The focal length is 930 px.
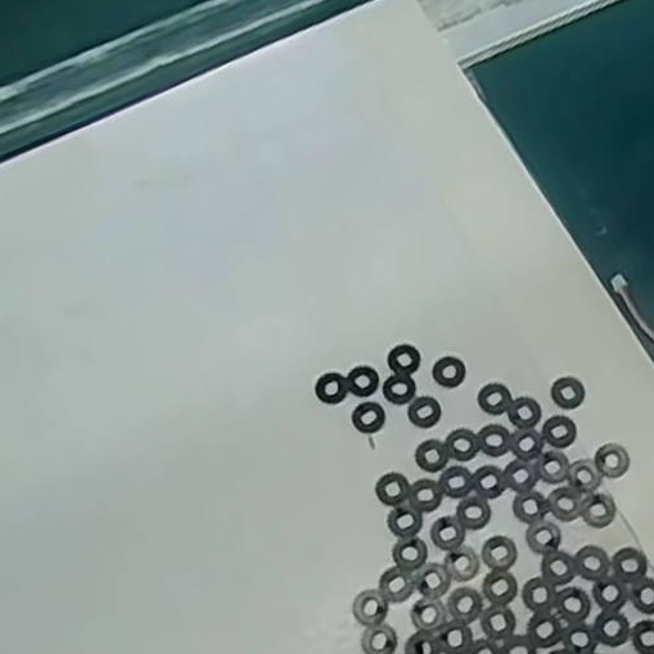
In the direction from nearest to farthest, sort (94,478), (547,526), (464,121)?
(547,526), (94,478), (464,121)

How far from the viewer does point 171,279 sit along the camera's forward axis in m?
0.33

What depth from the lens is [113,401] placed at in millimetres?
314

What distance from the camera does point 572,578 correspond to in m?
0.27

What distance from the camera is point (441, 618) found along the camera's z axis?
0.27m

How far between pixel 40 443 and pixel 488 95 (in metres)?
0.20

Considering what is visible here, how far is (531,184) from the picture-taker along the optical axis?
1.055ft

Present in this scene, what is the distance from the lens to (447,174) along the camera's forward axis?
12.84 inches

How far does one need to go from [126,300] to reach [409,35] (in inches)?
5.55

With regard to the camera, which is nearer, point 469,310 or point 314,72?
point 469,310

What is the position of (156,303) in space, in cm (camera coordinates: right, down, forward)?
(-5.7, -0.7, 32.7)

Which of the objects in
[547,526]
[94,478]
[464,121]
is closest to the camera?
[547,526]

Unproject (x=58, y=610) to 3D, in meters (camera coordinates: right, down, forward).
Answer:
(-0.079, 0.086, 0.285)

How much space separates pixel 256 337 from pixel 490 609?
11.8 centimetres

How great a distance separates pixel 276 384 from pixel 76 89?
14.7 cm

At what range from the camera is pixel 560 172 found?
32.3cm

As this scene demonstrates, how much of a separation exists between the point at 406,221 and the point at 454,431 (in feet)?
0.25

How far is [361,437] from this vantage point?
0.29m

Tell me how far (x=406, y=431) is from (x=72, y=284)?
12.7cm

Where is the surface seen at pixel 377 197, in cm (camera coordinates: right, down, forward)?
(1.8, -4.5, 32.8)

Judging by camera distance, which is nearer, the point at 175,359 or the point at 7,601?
the point at 7,601

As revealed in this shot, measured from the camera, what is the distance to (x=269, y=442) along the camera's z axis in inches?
11.85

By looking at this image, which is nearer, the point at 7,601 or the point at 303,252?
the point at 7,601
